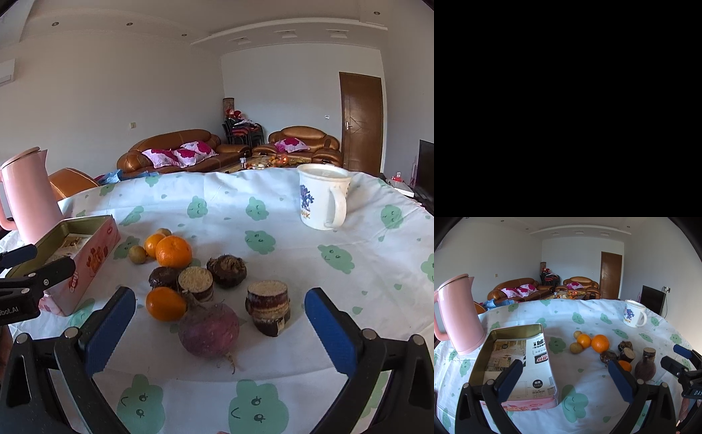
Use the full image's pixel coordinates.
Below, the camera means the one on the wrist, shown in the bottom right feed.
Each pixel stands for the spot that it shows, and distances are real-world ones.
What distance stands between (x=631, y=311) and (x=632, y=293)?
3.031 m

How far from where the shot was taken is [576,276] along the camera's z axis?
381.0 centimetres

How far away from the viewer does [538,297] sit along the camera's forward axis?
2581mm

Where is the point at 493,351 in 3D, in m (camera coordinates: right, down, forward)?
(-0.191, 0.055, 0.222)

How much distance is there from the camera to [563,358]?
225mm

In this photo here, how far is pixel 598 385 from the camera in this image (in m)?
0.164

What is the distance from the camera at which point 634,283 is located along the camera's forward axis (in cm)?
222.9

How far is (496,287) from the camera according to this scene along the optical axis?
6.698 feet

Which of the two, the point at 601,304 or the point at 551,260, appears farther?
the point at 551,260

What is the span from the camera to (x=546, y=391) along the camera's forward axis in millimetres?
152

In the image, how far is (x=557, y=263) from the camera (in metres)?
3.686

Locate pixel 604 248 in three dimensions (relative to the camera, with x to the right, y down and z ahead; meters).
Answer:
(1.615, -3.402, 2.898)

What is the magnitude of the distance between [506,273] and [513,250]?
869 millimetres

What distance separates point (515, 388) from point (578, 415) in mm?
119

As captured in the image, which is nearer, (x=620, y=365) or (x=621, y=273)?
(x=620, y=365)

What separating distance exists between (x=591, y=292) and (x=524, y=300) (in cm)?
210.9

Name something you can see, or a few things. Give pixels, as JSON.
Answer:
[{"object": "open tin", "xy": [514, 359]}]

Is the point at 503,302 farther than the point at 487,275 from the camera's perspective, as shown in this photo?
No
